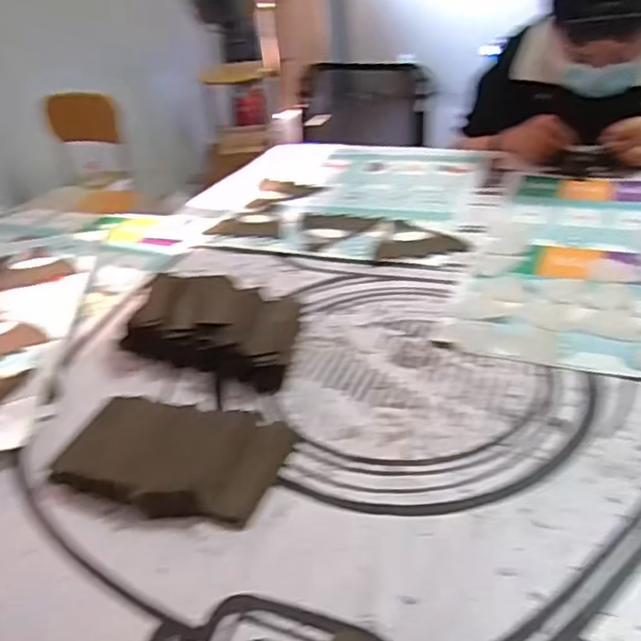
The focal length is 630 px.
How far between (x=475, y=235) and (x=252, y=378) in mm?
387

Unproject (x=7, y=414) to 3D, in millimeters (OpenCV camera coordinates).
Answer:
(-303, 91, 607)

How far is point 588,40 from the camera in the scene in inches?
36.05

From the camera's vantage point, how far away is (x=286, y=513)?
48.2cm

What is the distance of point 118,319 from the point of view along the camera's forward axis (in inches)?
29.44

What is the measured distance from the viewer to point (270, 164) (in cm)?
116.0

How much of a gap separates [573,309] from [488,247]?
0.170 meters

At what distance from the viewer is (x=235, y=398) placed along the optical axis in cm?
60.9

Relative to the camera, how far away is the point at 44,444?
0.579 metres

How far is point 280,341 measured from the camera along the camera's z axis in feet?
2.083

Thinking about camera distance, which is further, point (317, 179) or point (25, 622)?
point (317, 179)

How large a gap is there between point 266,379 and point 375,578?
24.9cm

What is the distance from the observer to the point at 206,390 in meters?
0.627

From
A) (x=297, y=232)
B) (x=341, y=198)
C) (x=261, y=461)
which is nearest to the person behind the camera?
(x=261, y=461)

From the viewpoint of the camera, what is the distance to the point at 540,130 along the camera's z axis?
1.014 meters

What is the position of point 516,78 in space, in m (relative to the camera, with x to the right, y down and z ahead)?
(0.353, -0.437, 1.128)

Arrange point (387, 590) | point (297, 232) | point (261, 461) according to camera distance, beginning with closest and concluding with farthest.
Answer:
point (387, 590) < point (261, 461) < point (297, 232)

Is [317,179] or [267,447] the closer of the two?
[267,447]

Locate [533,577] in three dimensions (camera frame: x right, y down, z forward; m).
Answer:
(0.141, 0.171, 0.415)

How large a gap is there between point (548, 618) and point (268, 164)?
3.072 ft

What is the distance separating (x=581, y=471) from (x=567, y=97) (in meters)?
0.806

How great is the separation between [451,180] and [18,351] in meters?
0.679

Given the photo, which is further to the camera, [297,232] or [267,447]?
[297,232]
